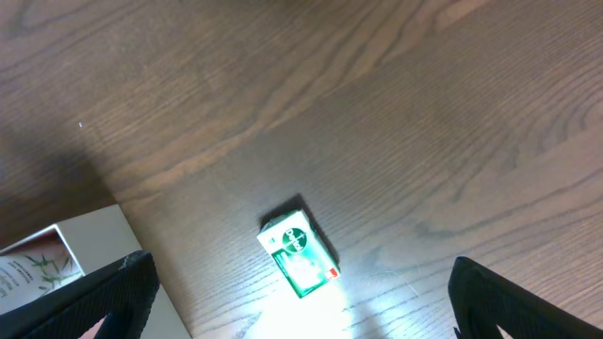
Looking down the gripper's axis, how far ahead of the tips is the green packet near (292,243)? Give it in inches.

7.6 inches

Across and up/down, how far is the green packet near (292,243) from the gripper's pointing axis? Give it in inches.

left 0.3 inches, then down 5.4 inches

